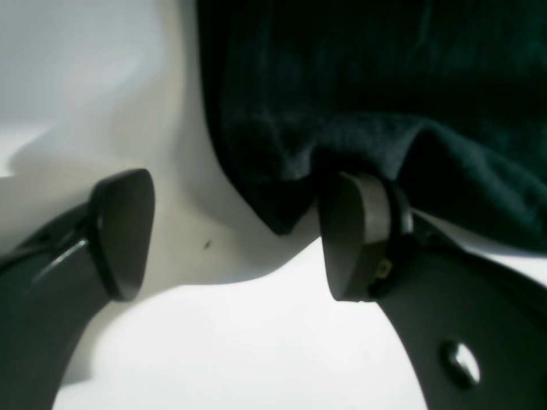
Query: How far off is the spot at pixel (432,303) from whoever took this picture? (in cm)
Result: about 7.2 cm
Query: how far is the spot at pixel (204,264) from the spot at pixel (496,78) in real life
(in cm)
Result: about 12.8 cm
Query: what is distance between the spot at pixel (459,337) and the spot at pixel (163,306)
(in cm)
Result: about 9.3 cm
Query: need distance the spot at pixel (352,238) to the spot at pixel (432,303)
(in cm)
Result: about 2.3 cm
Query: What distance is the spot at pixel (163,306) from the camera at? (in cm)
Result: about 11.3 cm
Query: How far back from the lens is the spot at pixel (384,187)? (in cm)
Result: about 8.3 cm
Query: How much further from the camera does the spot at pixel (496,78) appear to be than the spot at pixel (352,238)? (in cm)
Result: about 3.8 cm
